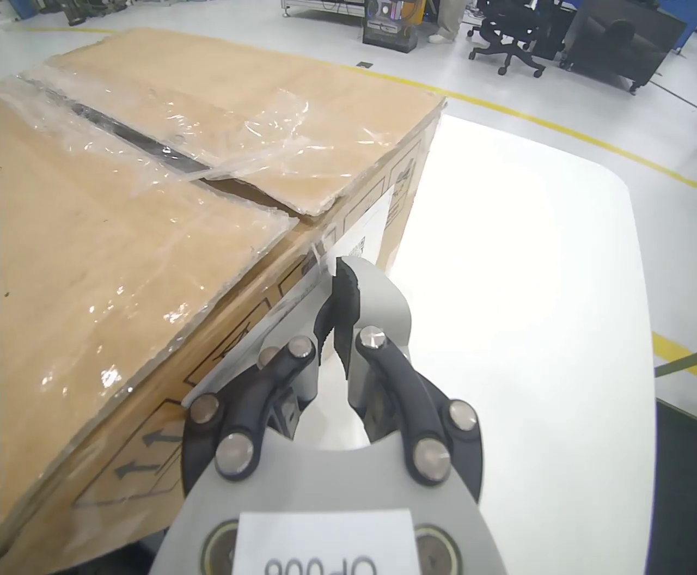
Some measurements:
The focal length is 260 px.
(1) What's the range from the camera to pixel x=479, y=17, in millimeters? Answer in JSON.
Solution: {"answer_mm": 2719}
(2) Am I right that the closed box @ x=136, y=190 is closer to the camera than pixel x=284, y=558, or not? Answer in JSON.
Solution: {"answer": false}
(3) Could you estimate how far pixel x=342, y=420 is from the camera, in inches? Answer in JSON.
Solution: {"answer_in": 7.9}
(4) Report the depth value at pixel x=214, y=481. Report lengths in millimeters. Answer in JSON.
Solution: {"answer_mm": 53}
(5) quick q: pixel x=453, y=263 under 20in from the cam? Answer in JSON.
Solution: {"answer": true}
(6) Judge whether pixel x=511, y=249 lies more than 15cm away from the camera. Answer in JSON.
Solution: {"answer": true}
